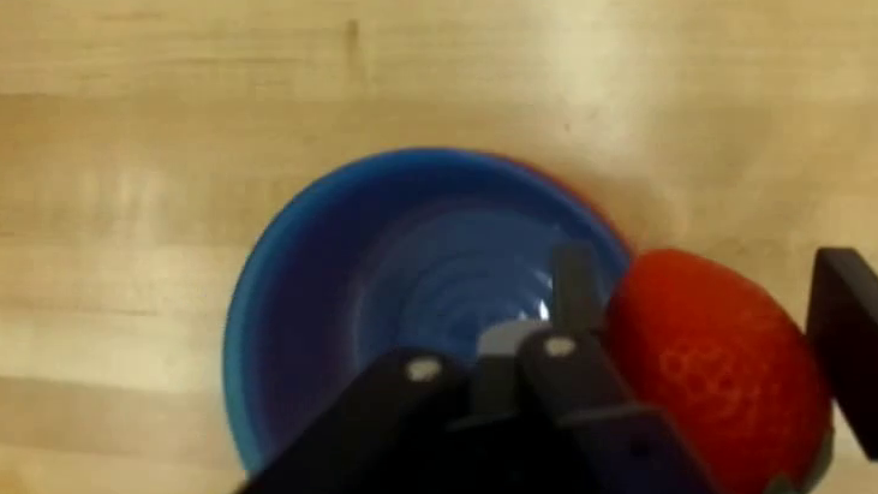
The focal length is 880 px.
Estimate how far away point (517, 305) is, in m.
0.26
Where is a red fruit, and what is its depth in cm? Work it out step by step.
Position in the image: (727, 373)
Edges: (630, 263), (821, 477)
Size in pixels = √((821 - 630)² + (477 - 263)²) = 287 px
Actual size ≈ 5.1 cm
Distance = focal length · actual size / size in pixels = 880 · 5.1 / 287 = 15.6 cm
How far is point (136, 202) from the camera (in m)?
0.31
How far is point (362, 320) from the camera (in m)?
0.27
